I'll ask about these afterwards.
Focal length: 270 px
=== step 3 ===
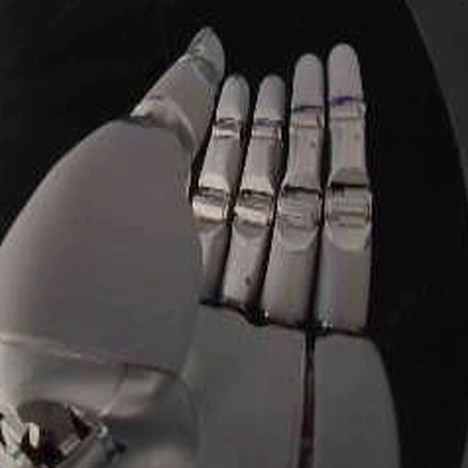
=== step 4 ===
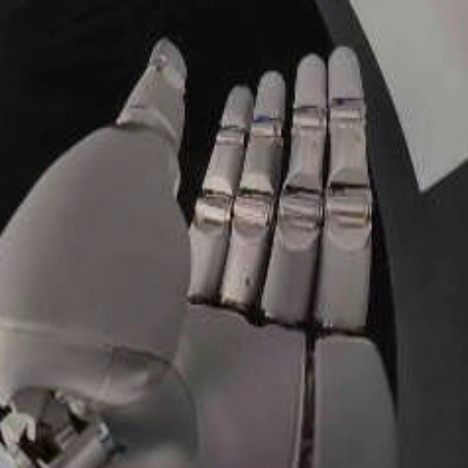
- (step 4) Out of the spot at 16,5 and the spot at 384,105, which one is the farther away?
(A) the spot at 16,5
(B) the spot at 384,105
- A
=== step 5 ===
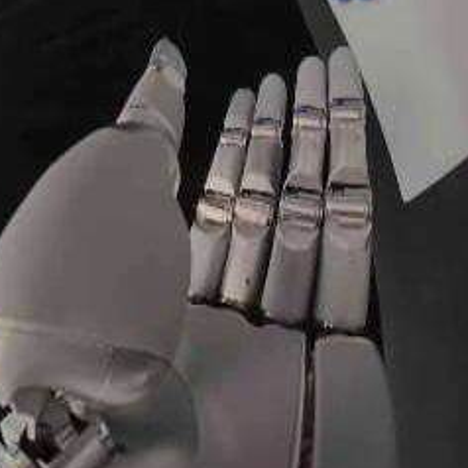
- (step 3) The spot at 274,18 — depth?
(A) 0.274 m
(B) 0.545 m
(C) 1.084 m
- B
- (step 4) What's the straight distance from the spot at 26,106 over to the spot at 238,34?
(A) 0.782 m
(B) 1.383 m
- A
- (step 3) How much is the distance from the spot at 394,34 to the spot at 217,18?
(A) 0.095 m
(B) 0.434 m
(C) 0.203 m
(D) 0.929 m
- B
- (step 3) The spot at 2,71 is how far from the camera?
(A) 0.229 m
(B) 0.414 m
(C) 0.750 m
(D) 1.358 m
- C
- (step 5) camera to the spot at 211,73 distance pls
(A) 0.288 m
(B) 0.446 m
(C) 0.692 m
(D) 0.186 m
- C
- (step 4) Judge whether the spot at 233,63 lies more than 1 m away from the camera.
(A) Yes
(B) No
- B
